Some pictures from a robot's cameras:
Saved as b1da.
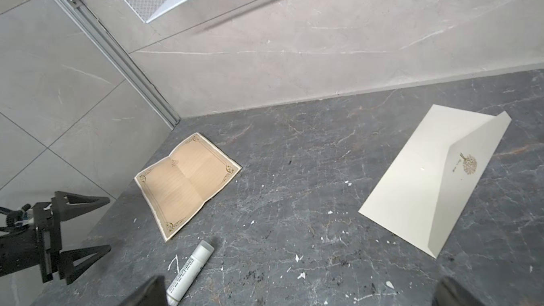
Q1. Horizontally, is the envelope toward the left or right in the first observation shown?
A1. right

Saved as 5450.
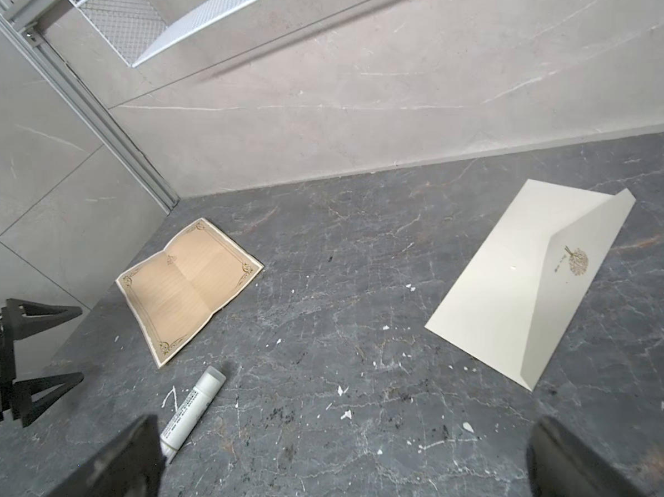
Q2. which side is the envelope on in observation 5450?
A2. right

